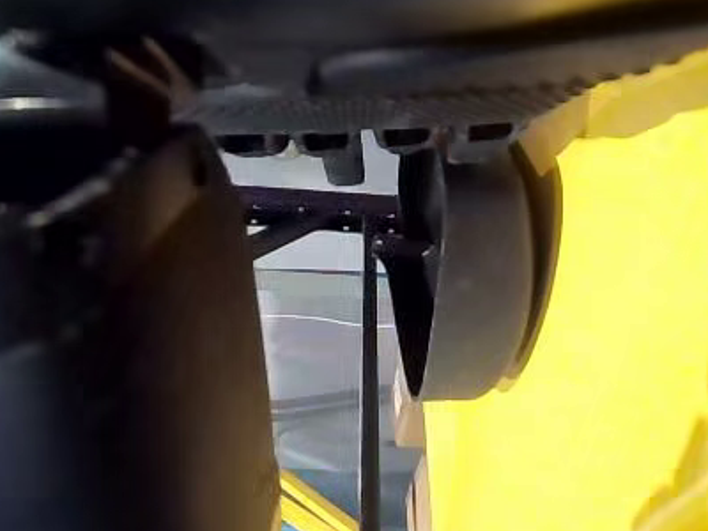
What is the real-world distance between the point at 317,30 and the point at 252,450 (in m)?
0.050

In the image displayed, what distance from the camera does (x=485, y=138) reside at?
0.324ft

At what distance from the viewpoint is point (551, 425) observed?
201 mm

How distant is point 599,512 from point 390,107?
0.149m

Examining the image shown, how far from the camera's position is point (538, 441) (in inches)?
8.35

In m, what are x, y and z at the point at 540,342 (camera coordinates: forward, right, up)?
(0.196, 0.067, -0.028)

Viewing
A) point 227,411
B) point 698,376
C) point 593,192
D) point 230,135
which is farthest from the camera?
point 593,192

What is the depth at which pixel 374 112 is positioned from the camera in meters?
0.072

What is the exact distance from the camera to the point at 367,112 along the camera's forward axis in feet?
0.237

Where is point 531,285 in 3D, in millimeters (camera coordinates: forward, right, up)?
(174, 57, -7)

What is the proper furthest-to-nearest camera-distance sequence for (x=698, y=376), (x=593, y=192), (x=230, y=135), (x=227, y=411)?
(x=593, y=192)
(x=698, y=376)
(x=230, y=135)
(x=227, y=411)

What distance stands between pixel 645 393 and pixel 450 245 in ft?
0.206

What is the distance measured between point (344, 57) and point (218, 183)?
2.0cm

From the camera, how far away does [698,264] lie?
126mm

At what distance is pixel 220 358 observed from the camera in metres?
0.059

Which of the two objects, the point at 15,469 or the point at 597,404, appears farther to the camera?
the point at 597,404

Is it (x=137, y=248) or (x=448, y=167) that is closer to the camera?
(x=137, y=248)

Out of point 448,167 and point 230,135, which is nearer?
point 230,135

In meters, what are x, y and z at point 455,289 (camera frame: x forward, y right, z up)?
(0.165, 0.031, -0.008)

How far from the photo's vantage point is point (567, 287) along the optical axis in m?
0.177

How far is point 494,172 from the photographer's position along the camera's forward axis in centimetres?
16.3

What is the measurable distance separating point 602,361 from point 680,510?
0.047 meters

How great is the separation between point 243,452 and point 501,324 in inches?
5.01
